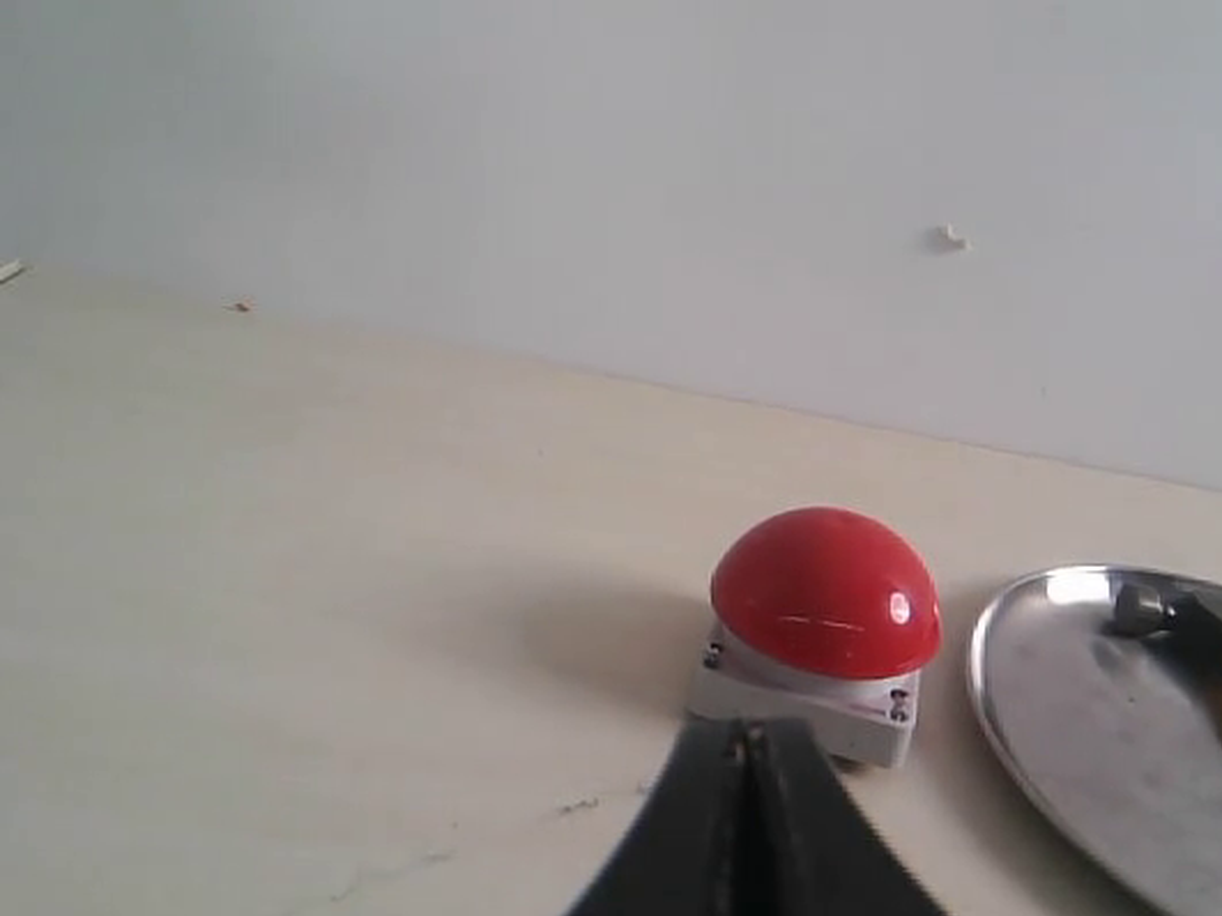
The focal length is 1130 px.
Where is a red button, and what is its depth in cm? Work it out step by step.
Location: (820, 588)
Endpoints: (712, 592), (935, 592)
Size in pixels = 935 - 712 = 223 px
Actual size: about 7.6 cm
Distance = focal length * actual size / size in pixels = 1130 * 7.6 / 223 = 38.5 cm
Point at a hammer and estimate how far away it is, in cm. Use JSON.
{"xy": [1213, 631], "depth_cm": 52.4}
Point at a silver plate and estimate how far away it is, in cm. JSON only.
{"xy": [1096, 723], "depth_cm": 46.3}
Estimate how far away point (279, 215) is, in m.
0.622
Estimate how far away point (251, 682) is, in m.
0.393
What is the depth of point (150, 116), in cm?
59.2
